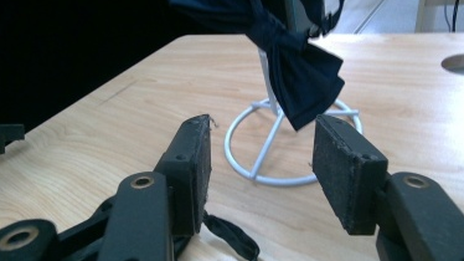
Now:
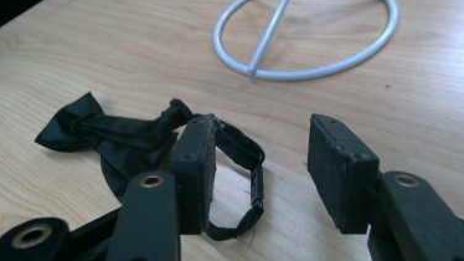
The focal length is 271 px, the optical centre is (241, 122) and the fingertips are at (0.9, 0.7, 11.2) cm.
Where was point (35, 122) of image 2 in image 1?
[80, 208]
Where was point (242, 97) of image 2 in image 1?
[245, 197]
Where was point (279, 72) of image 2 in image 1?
[274, 178]
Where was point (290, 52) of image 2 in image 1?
[283, 161]
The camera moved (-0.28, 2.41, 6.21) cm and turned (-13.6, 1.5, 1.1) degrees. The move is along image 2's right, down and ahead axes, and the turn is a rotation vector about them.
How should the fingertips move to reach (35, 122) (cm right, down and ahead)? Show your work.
In image 1: (80, 208)
Lens distortion: small
Without the rotation = (80, 208) rotated by (13.6, -1.5, -1.1) degrees = (79, 145)
Disparity in x = 79 - 35 = 44 px
Pixels from centre = 79 - 241 = -162 px
Depth = (focal length * move right - pixels from centre * move ahead) / disparity = (271 * (-0.28) - (-162) * 6.21) / 44 = (-75.88 - (-1006.02)) / 44 = 930.14 / 44 = 21.1 cm
Right of the camera ~ -16.2 cm
Down from the camera ~ 0.0 cm
From the fingertips = (right, down, depth) - fingertips = (-16.2, 0.0, 21.1) - (0.9, 0.7, 11.2) = (-17.1, -0.7, 9.9) cm
Between the fingers? no
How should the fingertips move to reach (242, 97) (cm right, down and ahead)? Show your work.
In image 1: (245, 197)
Lens distortion: small
Without the rotation = (245, 197) rotated by (13.6, -1.5, -1.1) degrees = (239, 131)
Disparity in y = 131 - 97 = 34 px
Pixels from centre = 131 - 122 = 9 px
Depth = (focal length * move down - pixels from centre * move ahead) / disparity = (271 * 2.41 - 9 * 6.21) / 34 = (653.11 - 55.89) / 34 = 597.22 / 34 = 17.6 cm
Right of the camera = (x - centre x) * depth / focal length = (242 - 241) * 17.6 / 271 = 0.1 cm
Down from the camera = (y - centre y) * depth / focal length = (97 - 122) * 17.6 / 271 = -1.6 cm
From the fingertips = (right, down, depth) - fingertips = (0.1, -1.6, 17.6) - (0.9, 0.7, 11.2) = (-0.8, -2.3, 6.4) cm
Between the fingers? no
